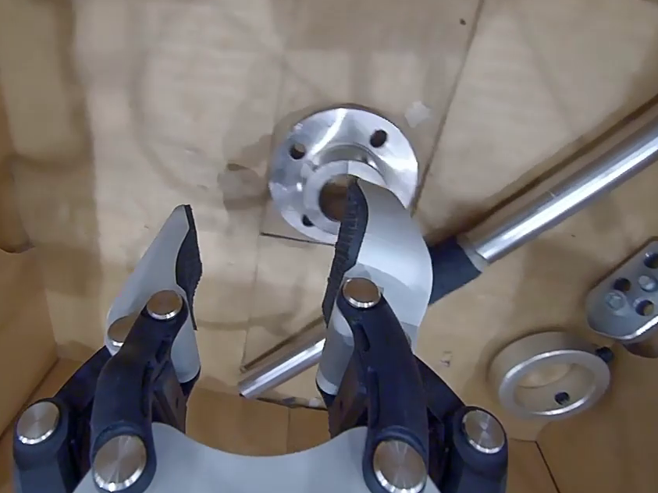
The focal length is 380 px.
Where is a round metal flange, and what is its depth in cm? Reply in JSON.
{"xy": [336, 125], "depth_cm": 14.2}
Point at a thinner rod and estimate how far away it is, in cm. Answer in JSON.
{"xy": [277, 372], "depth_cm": 19.8}
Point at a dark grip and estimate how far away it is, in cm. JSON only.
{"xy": [456, 269], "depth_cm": 15.2}
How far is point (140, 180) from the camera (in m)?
0.164
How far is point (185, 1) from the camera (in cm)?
13.0
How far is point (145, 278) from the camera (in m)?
0.093
